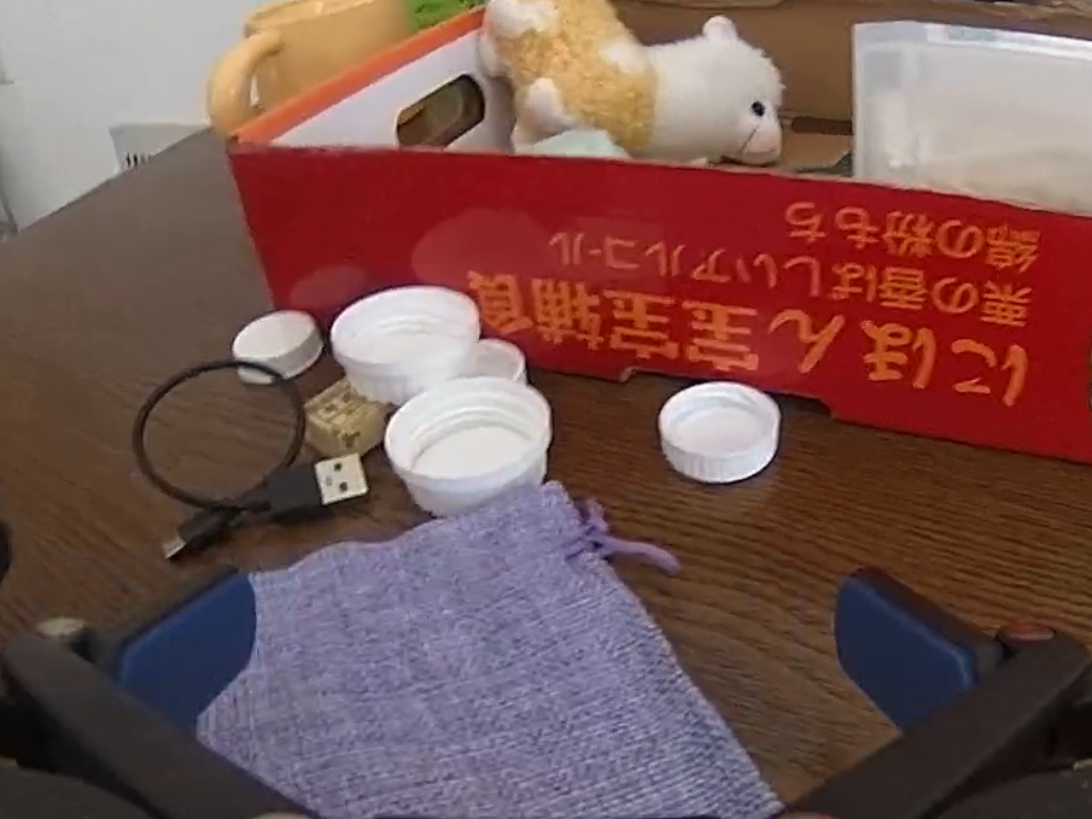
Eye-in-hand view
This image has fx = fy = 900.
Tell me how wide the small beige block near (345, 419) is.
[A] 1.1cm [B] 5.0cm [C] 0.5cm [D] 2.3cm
D

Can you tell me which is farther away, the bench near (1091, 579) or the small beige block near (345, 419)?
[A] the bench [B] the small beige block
B

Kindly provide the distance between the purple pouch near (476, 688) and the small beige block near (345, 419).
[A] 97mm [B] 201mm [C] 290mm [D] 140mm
A

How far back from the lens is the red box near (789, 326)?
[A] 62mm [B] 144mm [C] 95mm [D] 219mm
D

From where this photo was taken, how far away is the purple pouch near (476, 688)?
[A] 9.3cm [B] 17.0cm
B

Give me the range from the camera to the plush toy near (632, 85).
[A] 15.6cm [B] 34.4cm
B

